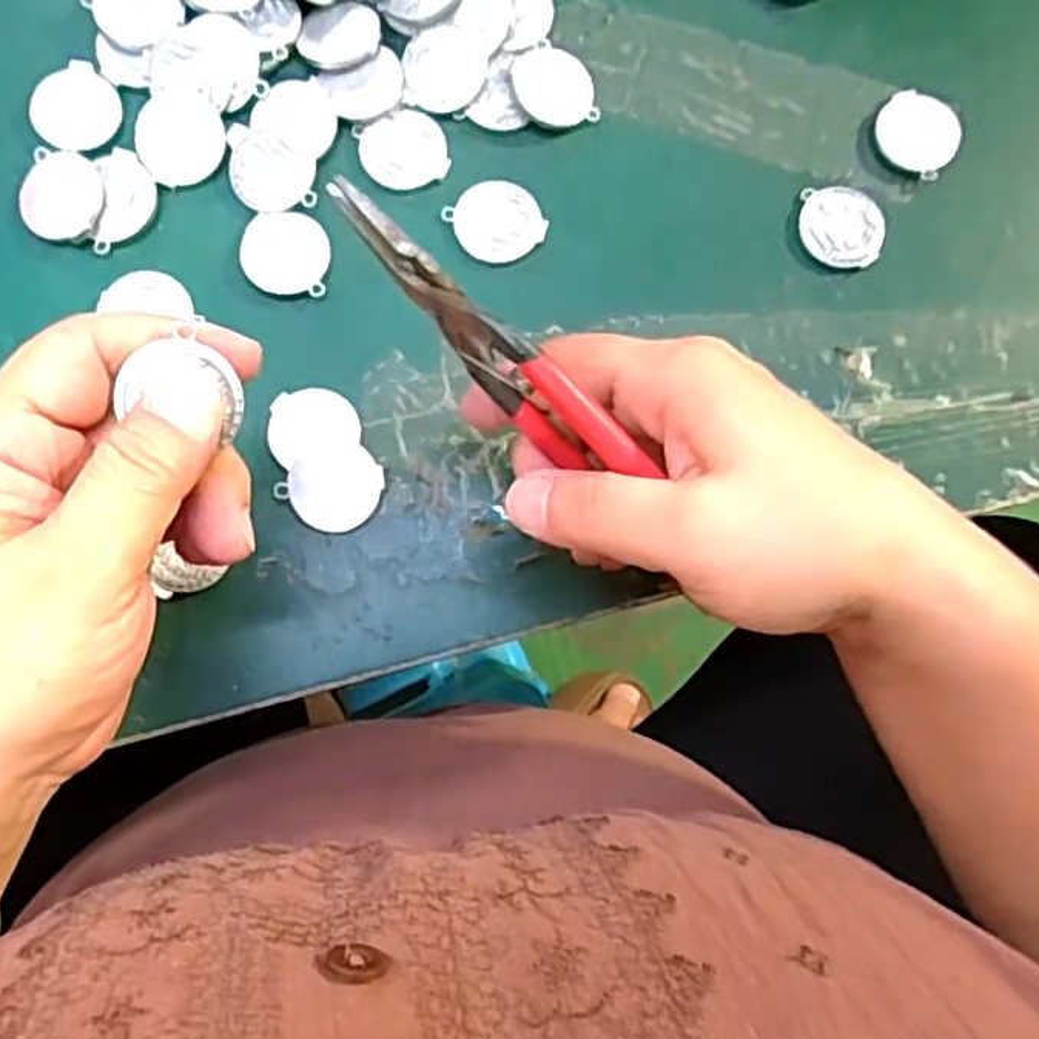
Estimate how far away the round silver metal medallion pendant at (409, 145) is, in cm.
31.1
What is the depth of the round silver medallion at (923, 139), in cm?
32.1
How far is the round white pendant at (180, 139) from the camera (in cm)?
30.5
